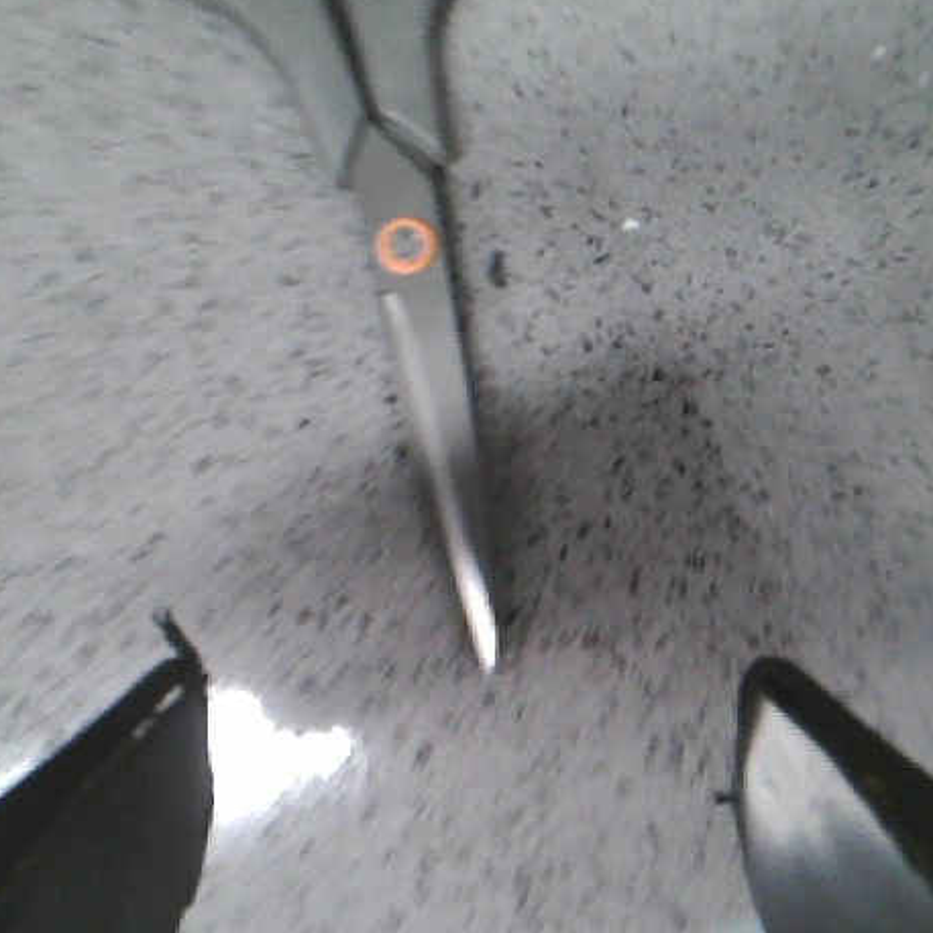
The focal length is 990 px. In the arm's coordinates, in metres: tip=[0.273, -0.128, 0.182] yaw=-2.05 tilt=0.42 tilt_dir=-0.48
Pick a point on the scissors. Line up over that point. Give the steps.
Scissors: at (353, 49)
Spot straight below the gripper: (488, 644)
Offset right in the picture ≈ -0.022 m
Offset up in the picture ≈ 0.116 m
Picture right, in the arm's axes = (cos(yaw), sin(yaw)) = (cos(-2.05), sin(-2.05)) = (-0.461, -0.887)
Picture up, in the arm's axes = (-sin(yaw), cos(yaw)) = (0.887, -0.461)
Move = offset right × picture right + offset up × picture up = -0.022 × (-0.461, -0.887) + 0.116 × (0.887, -0.461) = (0.113, -0.034) m
New position = tip + move = (0.273, -0.128) + (0.113, -0.034) = (0.386, -0.162) m
Length of the move = √(0.113² + (-0.034)²) = 0.118 m
Lined up to begin with (within 0.02 m)? 0.118 ≥ 0.02, so no
